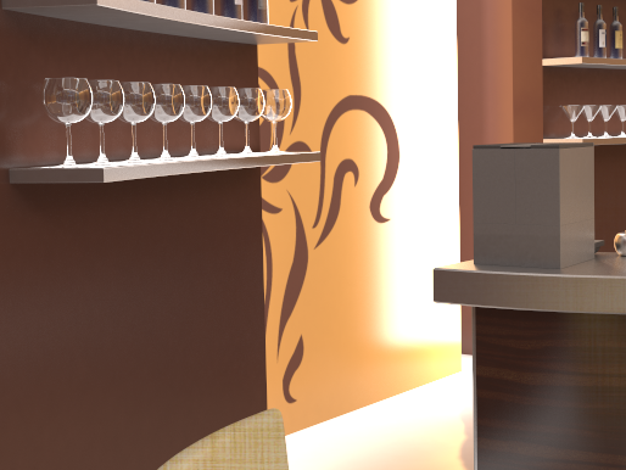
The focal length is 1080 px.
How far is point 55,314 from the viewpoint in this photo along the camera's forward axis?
2.93 m

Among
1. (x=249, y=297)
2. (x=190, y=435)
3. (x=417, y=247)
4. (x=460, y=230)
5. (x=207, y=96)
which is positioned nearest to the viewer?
(x=207, y=96)

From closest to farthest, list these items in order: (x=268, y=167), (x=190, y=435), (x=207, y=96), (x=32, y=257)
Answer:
(x=32, y=257)
(x=207, y=96)
(x=190, y=435)
(x=268, y=167)

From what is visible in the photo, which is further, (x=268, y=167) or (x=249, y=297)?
(x=268, y=167)

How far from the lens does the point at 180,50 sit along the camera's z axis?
3.51m

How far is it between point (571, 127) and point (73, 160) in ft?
11.4

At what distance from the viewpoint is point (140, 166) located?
9.28 feet

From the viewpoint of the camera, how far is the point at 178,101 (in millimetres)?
3154

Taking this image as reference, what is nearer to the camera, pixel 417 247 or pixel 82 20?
pixel 82 20

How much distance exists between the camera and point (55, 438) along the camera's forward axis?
2.94 meters

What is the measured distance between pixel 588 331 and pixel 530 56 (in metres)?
3.08

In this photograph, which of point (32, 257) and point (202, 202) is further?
point (202, 202)

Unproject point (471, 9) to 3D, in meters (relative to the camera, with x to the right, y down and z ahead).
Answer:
(1.00, -1.43, 6.71)

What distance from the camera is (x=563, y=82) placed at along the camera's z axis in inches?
225

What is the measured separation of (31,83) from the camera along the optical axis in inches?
110

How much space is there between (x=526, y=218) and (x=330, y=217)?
2600 mm

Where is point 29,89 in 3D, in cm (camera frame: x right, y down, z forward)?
(-71, -37, 280)

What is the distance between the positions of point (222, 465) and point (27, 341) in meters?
1.18

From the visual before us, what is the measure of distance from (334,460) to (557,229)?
2.31m

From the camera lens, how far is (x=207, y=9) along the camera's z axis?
3360mm

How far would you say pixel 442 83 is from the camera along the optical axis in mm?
6221

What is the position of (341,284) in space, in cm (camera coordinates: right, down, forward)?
(15, 25, 560)

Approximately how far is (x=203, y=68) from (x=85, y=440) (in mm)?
1273
